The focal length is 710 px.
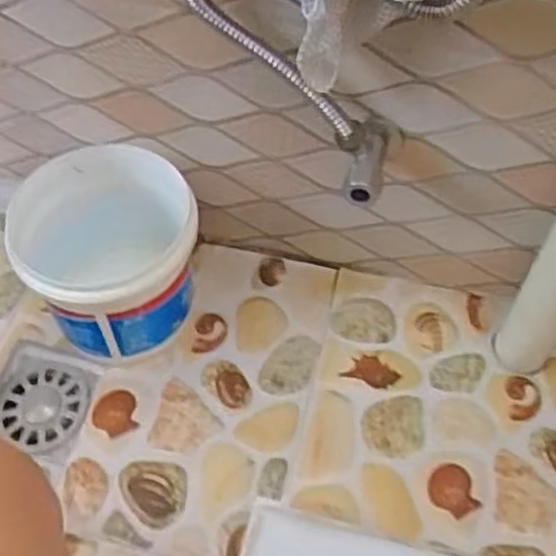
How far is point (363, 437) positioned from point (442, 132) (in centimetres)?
27.4

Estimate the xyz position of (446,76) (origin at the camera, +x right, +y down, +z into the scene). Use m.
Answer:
(0.126, -0.150, 0.512)

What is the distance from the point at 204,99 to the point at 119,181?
0.115 m

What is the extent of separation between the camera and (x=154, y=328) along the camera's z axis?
65.2cm

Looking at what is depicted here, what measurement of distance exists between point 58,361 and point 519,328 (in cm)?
43.3

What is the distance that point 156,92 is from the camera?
1.976 ft

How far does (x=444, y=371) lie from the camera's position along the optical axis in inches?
26.85

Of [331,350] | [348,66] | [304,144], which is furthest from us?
[331,350]

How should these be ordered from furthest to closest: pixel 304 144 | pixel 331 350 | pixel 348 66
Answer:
pixel 331 350 → pixel 304 144 → pixel 348 66

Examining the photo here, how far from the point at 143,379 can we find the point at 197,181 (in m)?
0.192

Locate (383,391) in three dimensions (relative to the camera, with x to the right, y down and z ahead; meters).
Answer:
(0.097, 0.102, 0.672)

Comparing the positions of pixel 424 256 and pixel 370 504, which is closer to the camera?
pixel 370 504

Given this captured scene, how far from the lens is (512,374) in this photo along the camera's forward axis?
0.682 metres

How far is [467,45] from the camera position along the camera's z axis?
1.580 feet

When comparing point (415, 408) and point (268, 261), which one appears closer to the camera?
point (415, 408)

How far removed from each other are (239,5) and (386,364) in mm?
358

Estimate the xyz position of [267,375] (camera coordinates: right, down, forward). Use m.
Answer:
(-0.009, 0.088, 0.681)

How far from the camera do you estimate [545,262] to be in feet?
1.936

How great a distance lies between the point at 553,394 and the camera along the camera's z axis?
673 mm

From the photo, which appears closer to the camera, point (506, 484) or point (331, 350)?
point (506, 484)

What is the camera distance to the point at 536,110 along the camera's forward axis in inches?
20.49

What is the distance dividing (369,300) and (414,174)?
0.162 metres

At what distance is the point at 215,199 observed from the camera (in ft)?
2.312
